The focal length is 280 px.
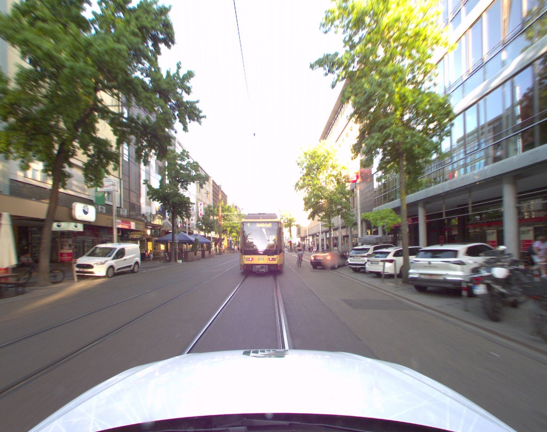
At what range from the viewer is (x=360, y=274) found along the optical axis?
15.1 metres

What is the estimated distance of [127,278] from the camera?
13.7 meters

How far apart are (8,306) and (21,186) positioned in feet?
37.1

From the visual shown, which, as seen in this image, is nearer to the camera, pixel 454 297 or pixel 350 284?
pixel 454 297

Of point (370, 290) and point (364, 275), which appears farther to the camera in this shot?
point (364, 275)

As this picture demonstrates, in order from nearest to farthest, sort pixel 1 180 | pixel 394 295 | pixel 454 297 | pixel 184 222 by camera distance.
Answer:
1. pixel 454 297
2. pixel 394 295
3. pixel 1 180
4. pixel 184 222

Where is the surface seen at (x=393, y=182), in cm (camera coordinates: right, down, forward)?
(1108, -295, 2685)

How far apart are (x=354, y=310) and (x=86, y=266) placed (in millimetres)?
13279

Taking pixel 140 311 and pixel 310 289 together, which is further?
pixel 310 289

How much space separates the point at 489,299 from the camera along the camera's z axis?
6.02m

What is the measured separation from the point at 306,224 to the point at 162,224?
46.7 metres

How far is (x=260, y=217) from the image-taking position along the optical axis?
15.0 m

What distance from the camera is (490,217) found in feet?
59.4

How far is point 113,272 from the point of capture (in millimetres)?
14455

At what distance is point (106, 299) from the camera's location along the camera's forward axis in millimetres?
8039

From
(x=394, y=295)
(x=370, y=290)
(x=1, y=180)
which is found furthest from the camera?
(x=1, y=180)

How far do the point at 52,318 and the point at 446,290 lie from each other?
37.6 feet

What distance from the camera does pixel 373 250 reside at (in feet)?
51.7

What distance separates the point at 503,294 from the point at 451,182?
10.0m

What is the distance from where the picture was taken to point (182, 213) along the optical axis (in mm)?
29857

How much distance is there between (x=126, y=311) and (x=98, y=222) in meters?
14.2

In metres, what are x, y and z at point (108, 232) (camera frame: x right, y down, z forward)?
(-13.04, 1.32, 21.34)

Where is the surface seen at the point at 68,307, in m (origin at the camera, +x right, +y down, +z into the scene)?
(-5.44, 2.41, 6.96)
